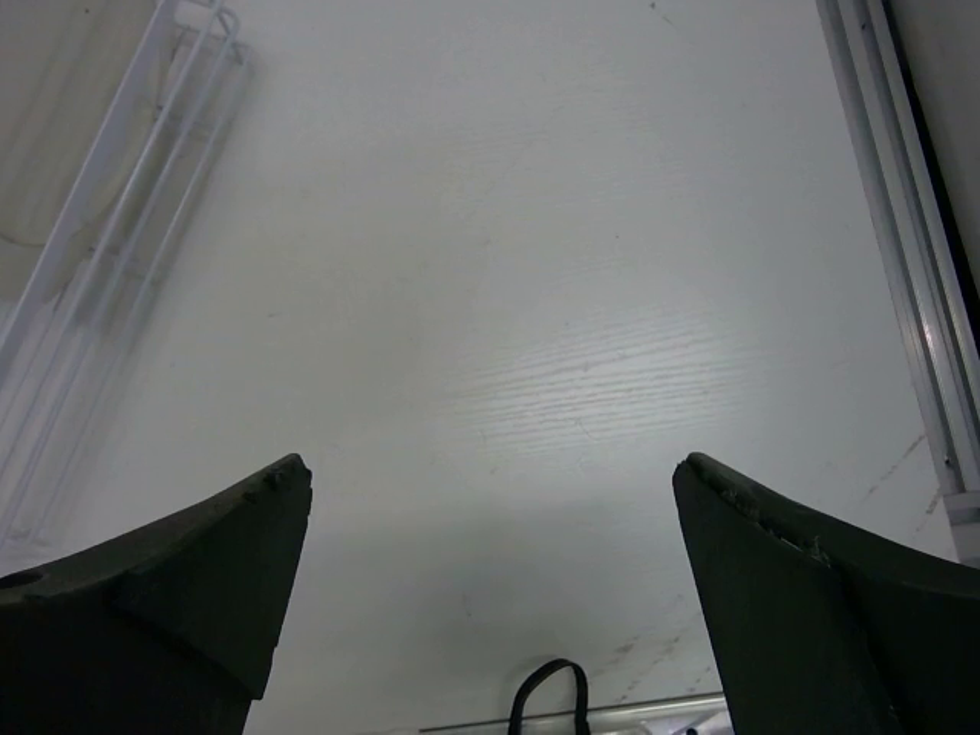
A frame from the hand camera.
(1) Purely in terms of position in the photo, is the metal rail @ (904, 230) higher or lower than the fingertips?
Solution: In the photo, the metal rail @ (904, 230) appears higher than the fingertips.
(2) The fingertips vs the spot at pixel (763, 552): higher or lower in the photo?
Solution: The fingertips are higher in the photo.
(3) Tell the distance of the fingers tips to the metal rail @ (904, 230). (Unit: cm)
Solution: Close to 36.2 cm.
